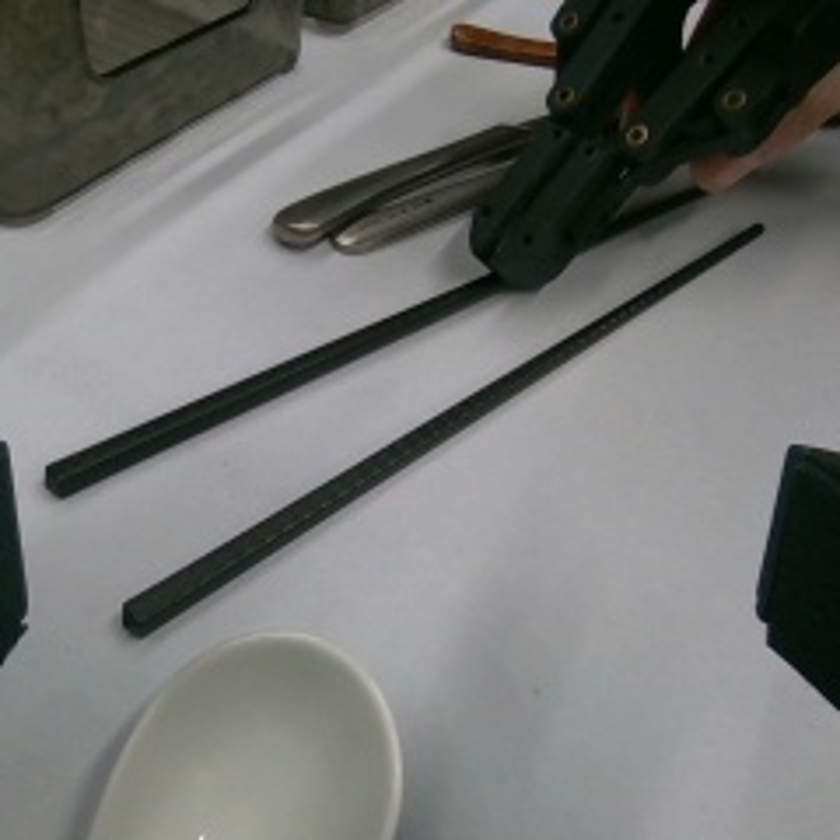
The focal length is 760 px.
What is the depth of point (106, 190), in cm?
23.5
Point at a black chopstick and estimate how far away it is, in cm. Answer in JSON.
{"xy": [194, 582], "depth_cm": 14.9}
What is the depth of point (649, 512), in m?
0.17
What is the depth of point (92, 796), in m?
0.12
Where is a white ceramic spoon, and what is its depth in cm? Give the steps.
Pixel: (257, 761)
Endpoints: (131, 736), (397, 736)
Span in pixels = 397 − 131 = 266 px
Actual span ≈ 4.2 cm
Depth = focal length × actual span ÷ span in pixels = 760 × 4.2 ÷ 266 = 12.0 cm
